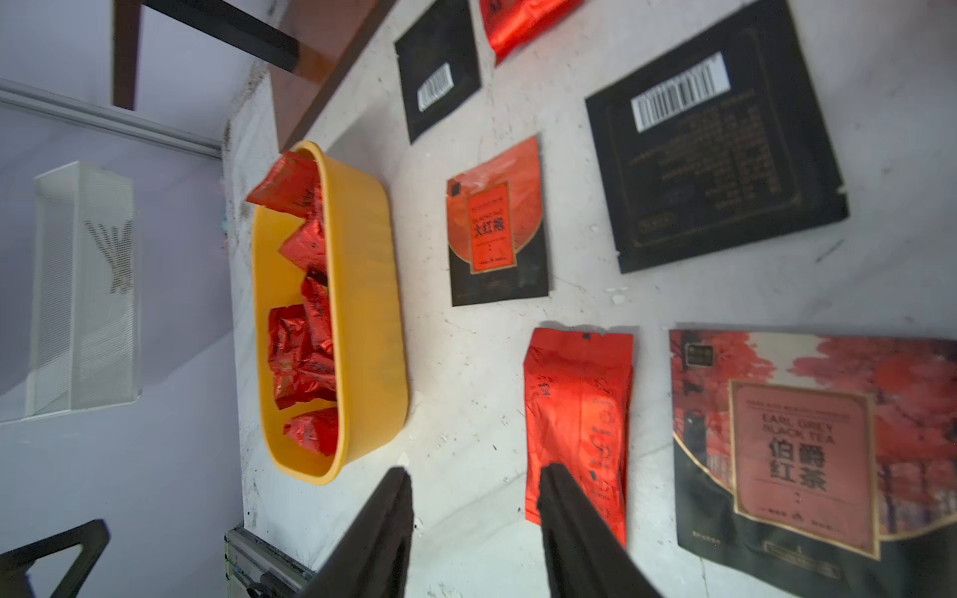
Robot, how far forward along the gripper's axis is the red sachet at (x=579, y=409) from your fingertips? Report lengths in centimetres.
~6.2cm

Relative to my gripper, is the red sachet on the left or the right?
Right

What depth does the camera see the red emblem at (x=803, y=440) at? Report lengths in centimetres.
~12.1cm

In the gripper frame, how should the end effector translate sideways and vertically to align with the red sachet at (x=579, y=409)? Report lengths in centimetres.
5.2cm right / 3.5cm down

